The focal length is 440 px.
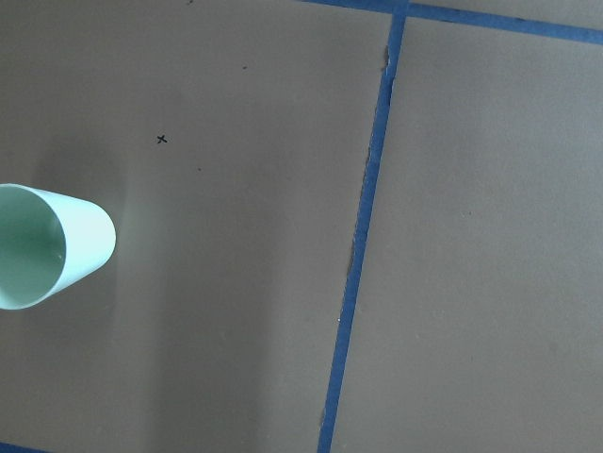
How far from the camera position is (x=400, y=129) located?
330 millimetres

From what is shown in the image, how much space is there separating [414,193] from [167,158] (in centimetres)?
19.3

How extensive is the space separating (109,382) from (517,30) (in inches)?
16.38

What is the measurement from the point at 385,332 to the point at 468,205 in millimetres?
116

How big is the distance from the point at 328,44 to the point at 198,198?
6.05 inches

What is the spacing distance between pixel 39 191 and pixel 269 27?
198 millimetres

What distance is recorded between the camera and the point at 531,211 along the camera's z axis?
328mm

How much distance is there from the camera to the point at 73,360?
1.153ft

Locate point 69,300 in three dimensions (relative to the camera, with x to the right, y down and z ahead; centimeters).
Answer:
(-18.7, 6.0, 34.9)

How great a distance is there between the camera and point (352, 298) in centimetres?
33.8

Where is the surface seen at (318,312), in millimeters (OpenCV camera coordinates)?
(13, 69, 340)

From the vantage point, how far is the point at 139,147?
34.0cm

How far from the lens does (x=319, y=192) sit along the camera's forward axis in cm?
33.5

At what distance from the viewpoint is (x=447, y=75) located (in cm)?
32.6

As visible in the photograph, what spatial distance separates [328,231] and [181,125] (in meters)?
0.141

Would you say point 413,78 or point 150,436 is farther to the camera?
point 150,436

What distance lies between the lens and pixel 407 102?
12.93 inches

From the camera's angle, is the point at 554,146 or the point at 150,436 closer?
the point at 554,146

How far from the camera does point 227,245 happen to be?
341 millimetres

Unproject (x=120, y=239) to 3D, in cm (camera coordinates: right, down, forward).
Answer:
(-14.4, 1.1, 34.5)
